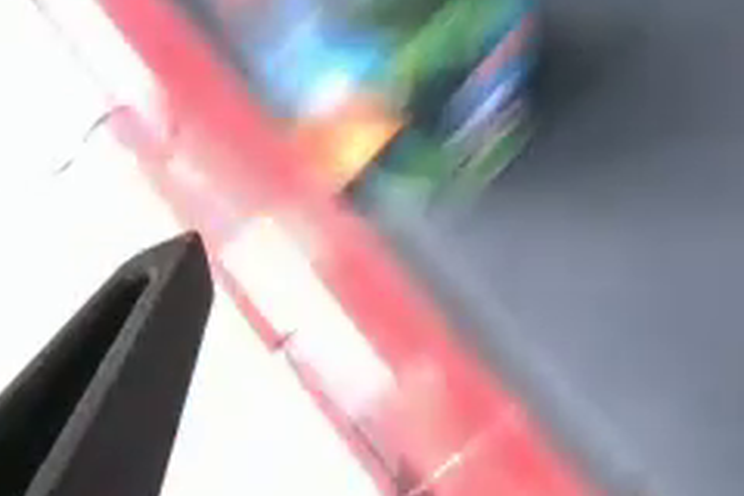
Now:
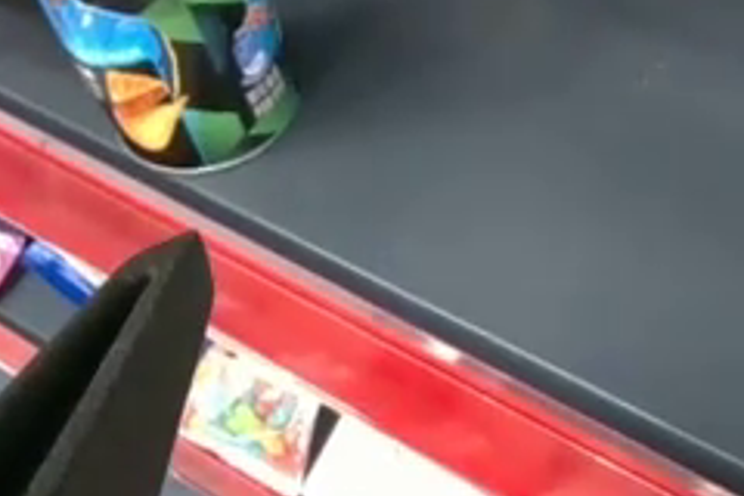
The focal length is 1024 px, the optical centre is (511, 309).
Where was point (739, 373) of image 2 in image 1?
out of view
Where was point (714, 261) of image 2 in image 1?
out of view
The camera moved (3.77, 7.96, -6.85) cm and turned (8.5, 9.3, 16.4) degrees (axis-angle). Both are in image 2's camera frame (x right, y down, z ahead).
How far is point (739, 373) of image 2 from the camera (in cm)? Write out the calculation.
In image 1: out of view, so can't triangulate
Depth: about 28.2 cm
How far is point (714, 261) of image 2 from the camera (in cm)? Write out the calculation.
In image 1: out of view, so can't triangulate
Depth: about 30.4 cm
